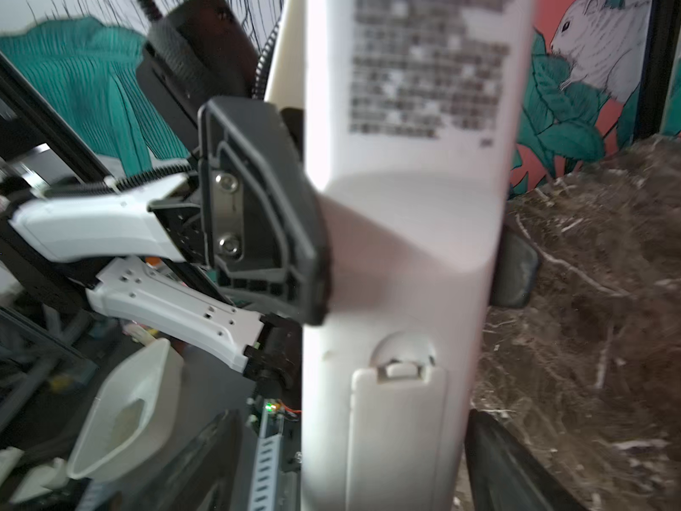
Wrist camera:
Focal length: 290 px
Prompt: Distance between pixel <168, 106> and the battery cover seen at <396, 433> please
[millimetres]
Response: 206 mm

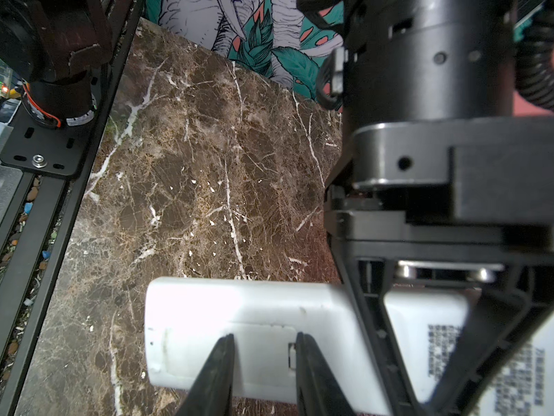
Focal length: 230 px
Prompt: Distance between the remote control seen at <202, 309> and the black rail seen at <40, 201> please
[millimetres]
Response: 288 mm

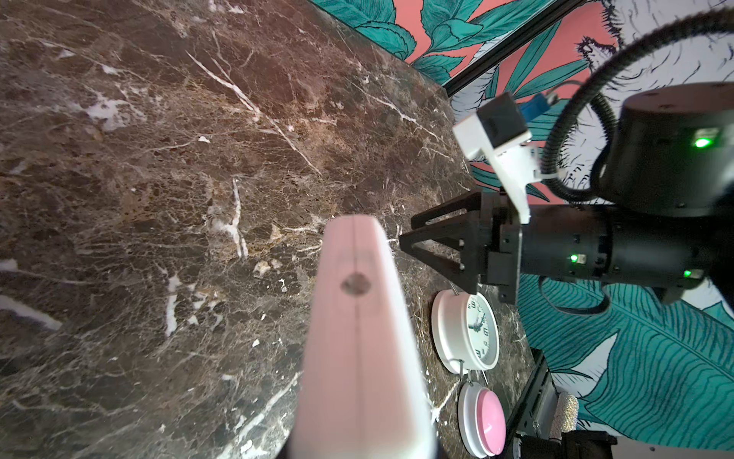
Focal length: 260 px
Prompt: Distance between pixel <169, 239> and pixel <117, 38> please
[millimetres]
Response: 163 mm

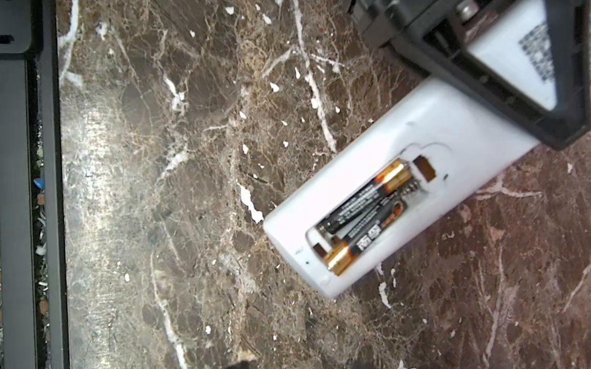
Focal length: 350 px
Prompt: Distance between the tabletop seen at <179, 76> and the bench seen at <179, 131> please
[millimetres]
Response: 42 mm

